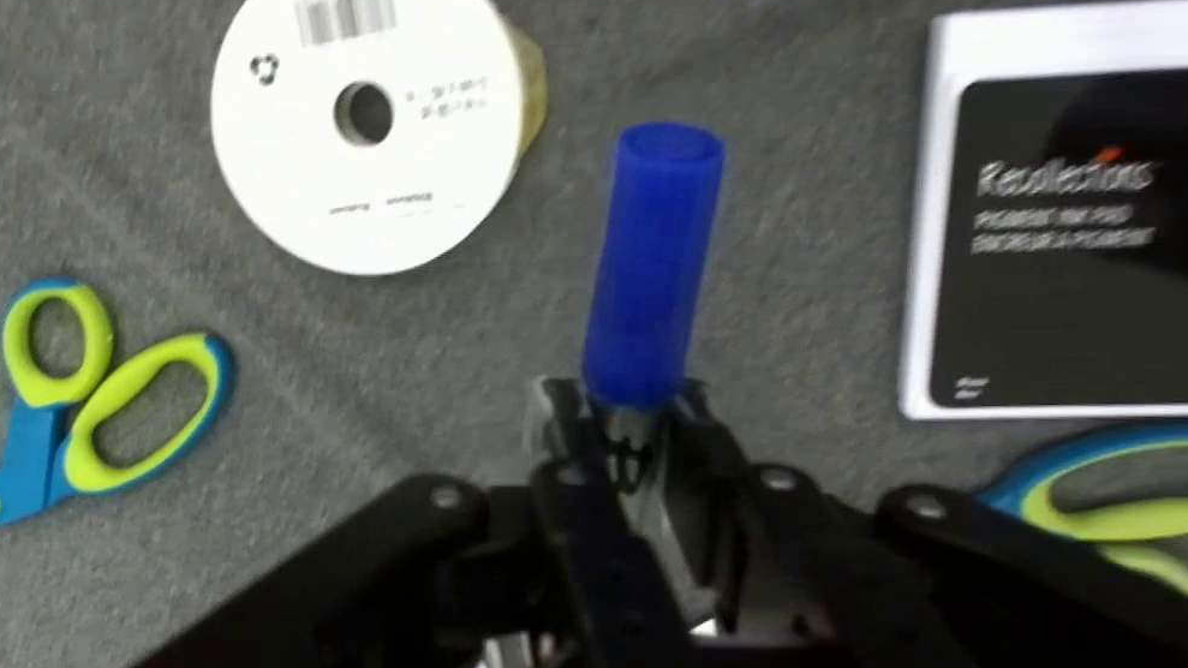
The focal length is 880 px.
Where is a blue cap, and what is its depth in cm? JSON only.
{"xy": [667, 182], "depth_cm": 13.9}
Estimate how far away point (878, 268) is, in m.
0.289
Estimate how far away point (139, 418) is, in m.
0.339
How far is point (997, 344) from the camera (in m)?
0.278
